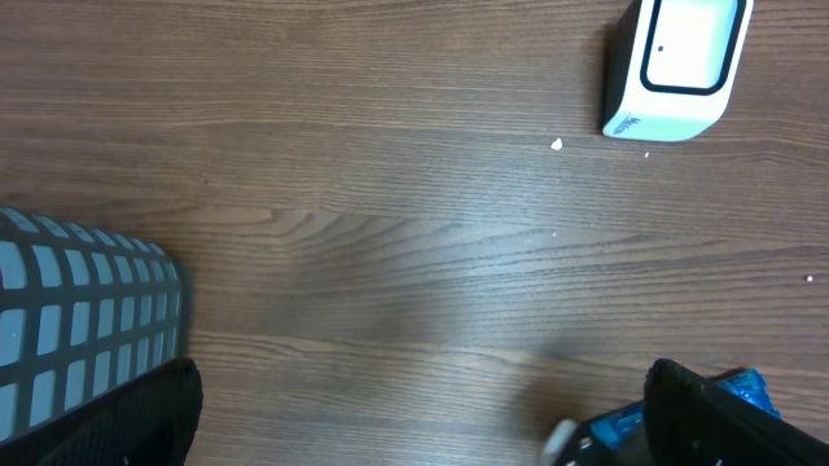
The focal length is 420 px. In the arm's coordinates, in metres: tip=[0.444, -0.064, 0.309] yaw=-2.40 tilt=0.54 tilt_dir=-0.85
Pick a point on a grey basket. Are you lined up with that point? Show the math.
Grey basket: at (93, 290)
Where the gripper would land: (410, 297)
Gap right in the picture ≈ -0.196 m
Gap up in the picture ≈ 0.011 m
Picture right, in the arm's axes = (cos(yaw), sin(yaw)) = (cos(-2.40), sin(-2.40)) = (-0.737, -0.675)
Picture up, in the arm's axes = (-sin(yaw), cos(yaw)) = (0.675, -0.737)
Move = gap right × picture right + gap up × picture up = -0.196 × (-0.737, -0.675) + 0.011 × (0.675, -0.737) = (0.152, 0.124) m
New position = tip + move = (0.444, -0.064) + (0.152, 0.124) = (0.596, 0.060) m
Distance to move = √(0.152² + 0.124²) = 0.196 m
Lined up (within 0.02 m)? 0.196 ≥ 0.02, so no
